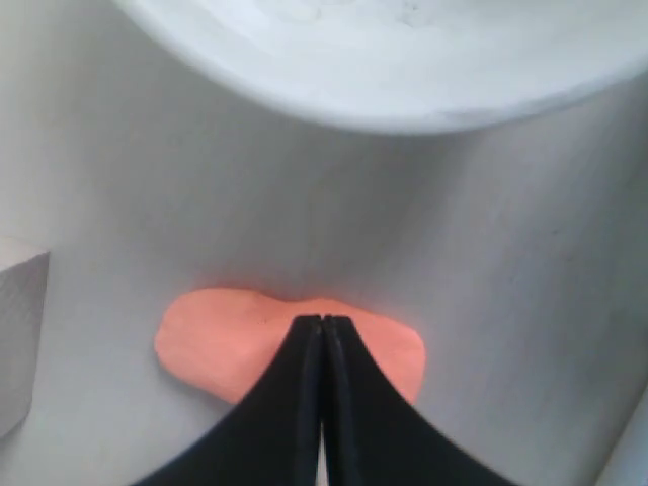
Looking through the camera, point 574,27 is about 3.4 inches away.
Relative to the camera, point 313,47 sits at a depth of 3.9 inches.
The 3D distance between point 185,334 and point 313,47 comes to 3.5 inches.
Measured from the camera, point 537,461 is 5.8 inches away.
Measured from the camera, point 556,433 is 5.7 inches away.
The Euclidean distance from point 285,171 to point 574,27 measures 3.1 inches.
